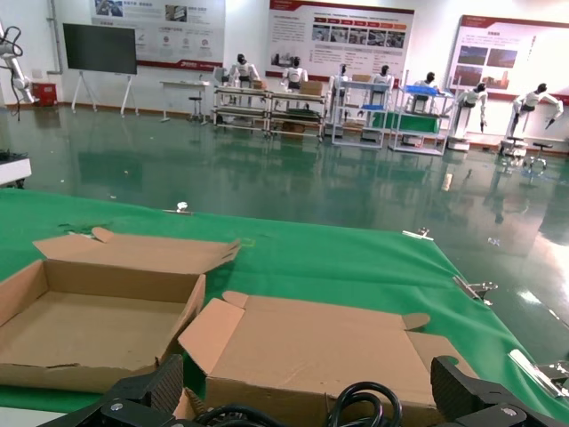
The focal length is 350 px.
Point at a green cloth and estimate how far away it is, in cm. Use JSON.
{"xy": [366, 269], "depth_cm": 68.1}
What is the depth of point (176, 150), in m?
4.88
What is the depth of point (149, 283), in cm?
51.5
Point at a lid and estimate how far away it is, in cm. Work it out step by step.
Pixel: (139, 253)
Opposite edges: (37, 241), (233, 259)
Apparent size = sqrt((233 - 37)**2 + (259 - 241)**2) = 197 px
Real size ~ 31.7 cm
Distance from the camera = focal length * real size / apparent size = 350 * 31.7 / 197 = 56.3 cm
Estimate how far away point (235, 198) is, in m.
3.37
